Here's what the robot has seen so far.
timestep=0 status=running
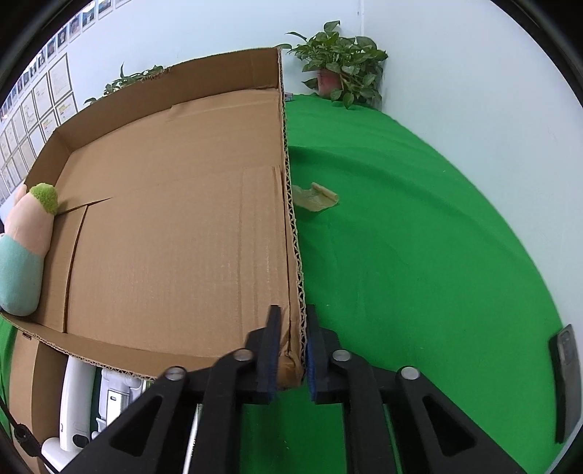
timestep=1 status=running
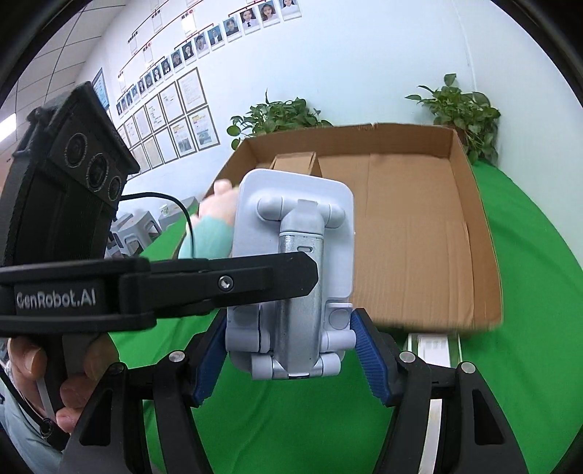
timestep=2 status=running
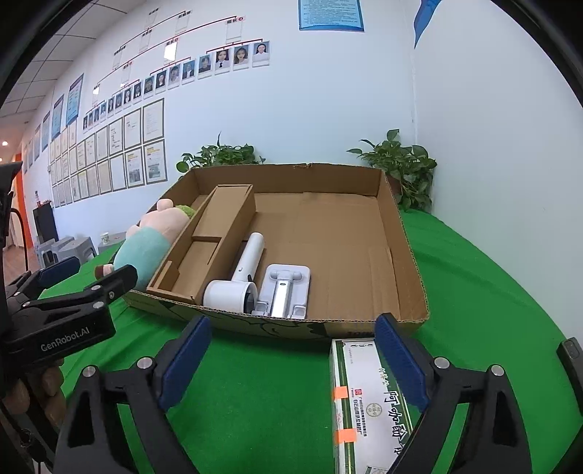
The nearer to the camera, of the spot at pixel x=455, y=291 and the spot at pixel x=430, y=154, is the spot at pixel x=455, y=291.
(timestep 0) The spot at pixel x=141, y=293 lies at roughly 0.131 meters from the camera.
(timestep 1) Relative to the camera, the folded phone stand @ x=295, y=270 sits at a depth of 0.089 meters.
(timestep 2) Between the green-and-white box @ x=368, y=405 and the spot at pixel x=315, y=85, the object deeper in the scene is the spot at pixel x=315, y=85.
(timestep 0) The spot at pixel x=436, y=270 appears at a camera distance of 0.195 meters.
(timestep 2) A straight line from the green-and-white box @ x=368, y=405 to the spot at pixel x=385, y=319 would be 0.107 meters long.
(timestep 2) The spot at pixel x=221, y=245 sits 0.314 meters from the camera.
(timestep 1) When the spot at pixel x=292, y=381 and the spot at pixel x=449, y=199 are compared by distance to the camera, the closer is the spot at pixel x=292, y=381.
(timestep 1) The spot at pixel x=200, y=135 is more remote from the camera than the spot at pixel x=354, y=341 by 1.388 meters.
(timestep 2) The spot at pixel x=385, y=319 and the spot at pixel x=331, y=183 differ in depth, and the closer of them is the spot at pixel x=385, y=319.
